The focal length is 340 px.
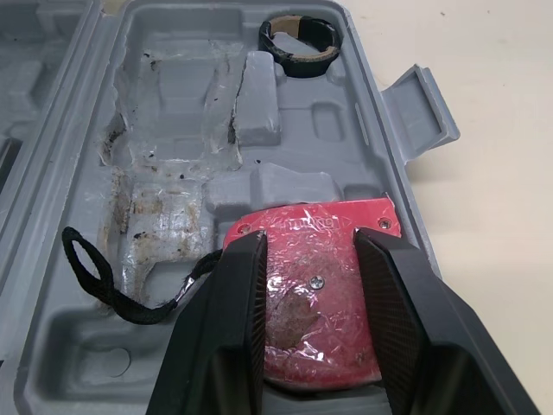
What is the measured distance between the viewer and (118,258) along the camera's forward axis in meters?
0.114

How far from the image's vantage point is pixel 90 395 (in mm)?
93

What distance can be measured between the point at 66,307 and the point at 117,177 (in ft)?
0.163

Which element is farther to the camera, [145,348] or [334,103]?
[334,103]

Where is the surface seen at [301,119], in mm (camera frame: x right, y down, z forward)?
(10, -38, 151)

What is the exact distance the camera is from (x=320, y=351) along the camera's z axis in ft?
0.292

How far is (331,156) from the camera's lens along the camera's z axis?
0.461 ft

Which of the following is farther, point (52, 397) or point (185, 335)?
point (52, 397)

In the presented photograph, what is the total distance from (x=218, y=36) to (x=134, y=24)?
0.044m

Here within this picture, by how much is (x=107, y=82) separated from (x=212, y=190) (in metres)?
0.079

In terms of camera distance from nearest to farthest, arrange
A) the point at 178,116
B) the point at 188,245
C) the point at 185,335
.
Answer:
the point at 185,335
the point at 188,245
the point at 178,116

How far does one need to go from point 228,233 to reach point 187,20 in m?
0.137

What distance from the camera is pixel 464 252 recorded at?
12.7cm

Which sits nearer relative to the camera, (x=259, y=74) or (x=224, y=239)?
(x=224, y=239)

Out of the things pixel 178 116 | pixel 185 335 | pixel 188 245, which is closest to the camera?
pixel 185 335

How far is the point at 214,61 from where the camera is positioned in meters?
0.174

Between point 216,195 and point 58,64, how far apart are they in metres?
0.114

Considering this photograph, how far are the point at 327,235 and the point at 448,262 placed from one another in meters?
0.051

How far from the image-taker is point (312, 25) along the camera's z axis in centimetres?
18.3

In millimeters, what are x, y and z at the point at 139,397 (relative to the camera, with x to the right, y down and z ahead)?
(-38, 53, 93)

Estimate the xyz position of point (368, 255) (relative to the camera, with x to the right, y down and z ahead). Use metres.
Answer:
(0.024, 0.013, 0.089)

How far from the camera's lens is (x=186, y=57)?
0.175 metres

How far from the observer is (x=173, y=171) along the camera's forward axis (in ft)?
0.444
